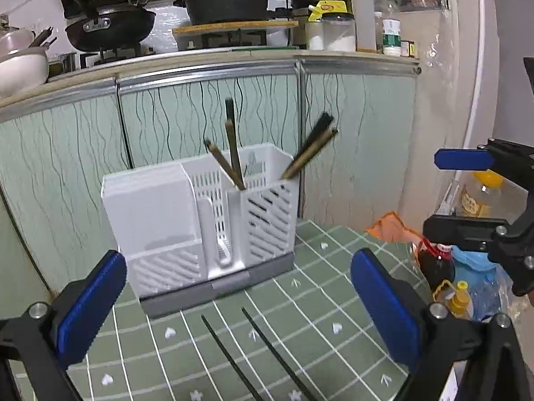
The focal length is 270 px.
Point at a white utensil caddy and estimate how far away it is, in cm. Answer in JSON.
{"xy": [184, 227], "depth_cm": 31.8}
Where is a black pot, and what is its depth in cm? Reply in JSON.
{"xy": [218, 2], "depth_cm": 73.5}
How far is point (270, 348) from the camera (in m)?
0.283
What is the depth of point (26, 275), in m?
0.654
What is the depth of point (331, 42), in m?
0.693
